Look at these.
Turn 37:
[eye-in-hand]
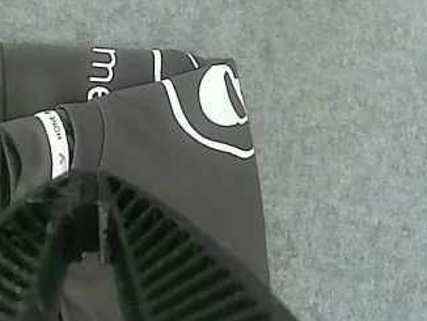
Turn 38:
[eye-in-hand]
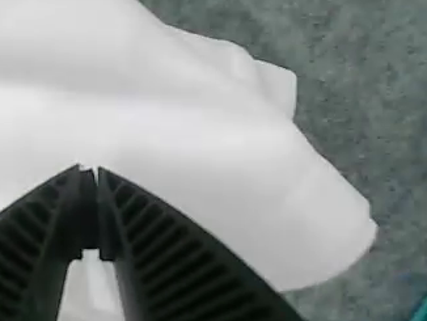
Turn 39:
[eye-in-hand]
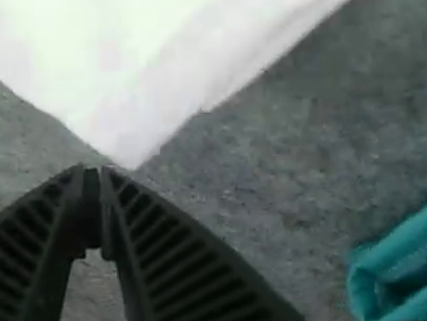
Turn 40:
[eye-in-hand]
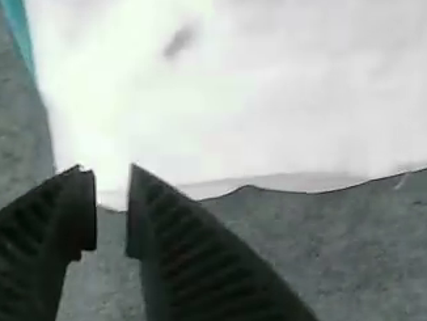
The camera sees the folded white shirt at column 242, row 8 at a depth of 22.0cm.
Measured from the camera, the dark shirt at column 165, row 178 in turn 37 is 32.2cm away.
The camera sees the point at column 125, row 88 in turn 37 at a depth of 32.1cm.
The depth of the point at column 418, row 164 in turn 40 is 24.1cm.
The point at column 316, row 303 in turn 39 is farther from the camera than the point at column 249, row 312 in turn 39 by 13.5cm.
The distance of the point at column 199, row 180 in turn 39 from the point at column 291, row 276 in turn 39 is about 5.4cm.
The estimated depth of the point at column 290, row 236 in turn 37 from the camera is 39.2cm.
